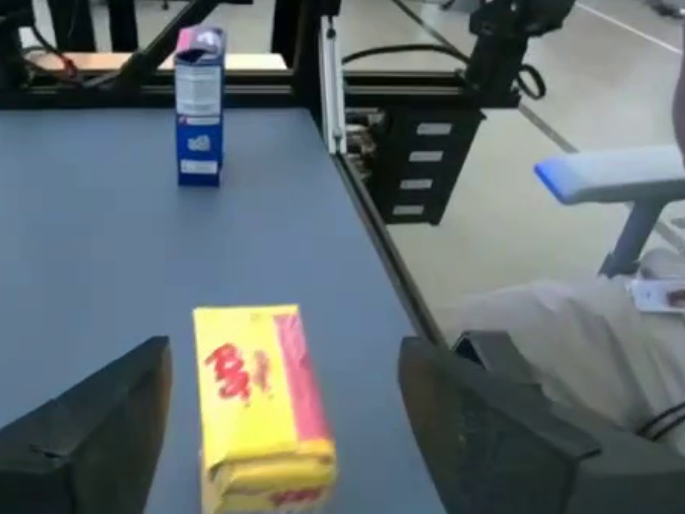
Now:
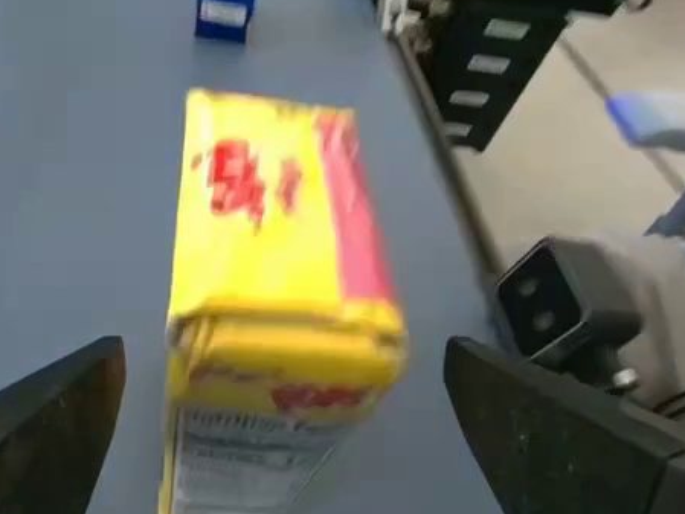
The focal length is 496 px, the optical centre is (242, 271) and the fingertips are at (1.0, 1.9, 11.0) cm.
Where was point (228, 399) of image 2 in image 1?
[246, 505]
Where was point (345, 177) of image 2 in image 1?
[295, 356]
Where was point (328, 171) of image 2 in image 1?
[284, 354]
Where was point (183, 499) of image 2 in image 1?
out of view
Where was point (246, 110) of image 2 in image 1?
[232, 320]
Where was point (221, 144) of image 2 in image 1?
[221, 349]
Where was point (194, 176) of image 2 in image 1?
[207, 370]
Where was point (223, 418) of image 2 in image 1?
out of view
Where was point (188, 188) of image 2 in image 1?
[204, 379]
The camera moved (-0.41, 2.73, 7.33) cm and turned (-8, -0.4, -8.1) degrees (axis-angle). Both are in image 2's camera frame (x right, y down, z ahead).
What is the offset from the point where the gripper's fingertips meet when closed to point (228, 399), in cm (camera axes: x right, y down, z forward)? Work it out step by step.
In image 1: (246, 505)
Lens distortion: small
Corrected for the turn = (246, 505) rotated by (8, 0.4, 8.1) degrees = (223, 424)
Shift in y = 424 - 399 = 25 px
Pixels from centre = 424 - 271 = 153 px
Depth = (focal length × move down - pixels from centre × move ahead) / shift = (496 × 2.73 - 153 × 7.33) / 25 = (1354.08 - 1121.49) / 25 = 232.59 / 25 = 9.3 cm
Right of the camera = (x - centre x) × depth / focal length = (228 - 242) × 9.3 / 496 = -0.3 cm
Down from the camera = (y - centre y) × depth / focal length = (399 - 271) × 9.3 / 496 = 2.4 cm
From the fingertips = (right, down, depth) - fingertips = (-0.3, 2.4, 9.3) - (1.0, 1.9, 11.0) = (-1.3, 0.5, -1.7) cm
Between the fingers? yes
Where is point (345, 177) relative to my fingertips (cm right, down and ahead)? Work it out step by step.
In image 1: (295, 356)
Lens distortion: small
Corrected for the turn = (295, 356) rotated by (8, 0.4, 8.1) degrees = (290, 293)
Shift in y = 293 - 177 = 116 px
Pixels from centre = 293 - 271 = 22 px
Depth = (focal length × move down - pixels from centre × move ahead) / shift = (496 × 2.73 - 22 × 7.33) / 116 = (1354.08 - 161.26) / 116 = 1192.82 / 116 = 10.3 cm
Right of the camera = (x - centre x) × depth / focal length = (345 - 242) × 10.3 / 496 = 2.1 cm
Down from the camera = (y - centre y) × depth / focal length = (177 - 271) × 10.3 / 496 = -2.0 cm
From the fingertips = (right, down, depth) - fingertips = (2.1, -2.0, 10.3) - (1.0, 1.9, 11.0) = (1.1, -3.9, -0.7) cm
Between the fingers? no
